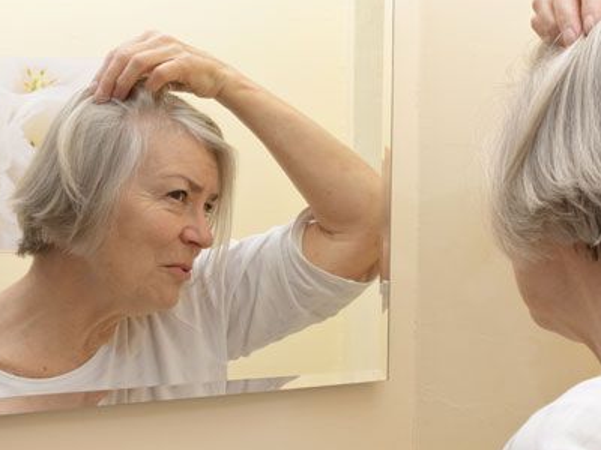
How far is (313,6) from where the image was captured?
134cm

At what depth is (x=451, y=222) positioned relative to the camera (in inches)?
58.0

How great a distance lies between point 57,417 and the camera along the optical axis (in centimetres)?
113

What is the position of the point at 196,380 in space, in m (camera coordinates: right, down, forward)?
(-0.13, 0.19, 1.23)

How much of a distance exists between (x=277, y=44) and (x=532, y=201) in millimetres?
541

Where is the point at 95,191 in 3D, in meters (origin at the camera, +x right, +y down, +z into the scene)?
(-0.22, -0.04, 1.12)

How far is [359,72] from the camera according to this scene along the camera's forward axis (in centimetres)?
140

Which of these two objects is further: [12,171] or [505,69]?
[505,69]

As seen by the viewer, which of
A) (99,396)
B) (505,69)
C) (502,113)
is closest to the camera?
(502,113)

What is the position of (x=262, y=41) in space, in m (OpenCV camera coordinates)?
(-0.05, -0.23, 1.29)

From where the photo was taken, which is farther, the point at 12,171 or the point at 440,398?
the point at 440,398

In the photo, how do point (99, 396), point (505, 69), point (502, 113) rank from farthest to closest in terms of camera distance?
point (505, 69) → point (99, 396) → point (502, 113)

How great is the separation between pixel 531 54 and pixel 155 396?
586 millimetres

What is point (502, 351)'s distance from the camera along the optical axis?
1455 millimetres

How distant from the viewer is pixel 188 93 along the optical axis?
47.0 inches

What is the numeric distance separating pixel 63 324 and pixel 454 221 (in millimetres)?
613

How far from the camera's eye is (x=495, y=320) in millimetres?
1458

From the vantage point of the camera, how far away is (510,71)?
1.43m

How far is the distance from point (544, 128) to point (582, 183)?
71 mm

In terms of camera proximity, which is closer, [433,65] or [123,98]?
[123,98]

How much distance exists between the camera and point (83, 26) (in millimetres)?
1125

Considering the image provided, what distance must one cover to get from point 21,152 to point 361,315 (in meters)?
0.52

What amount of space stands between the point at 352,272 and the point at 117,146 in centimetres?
39
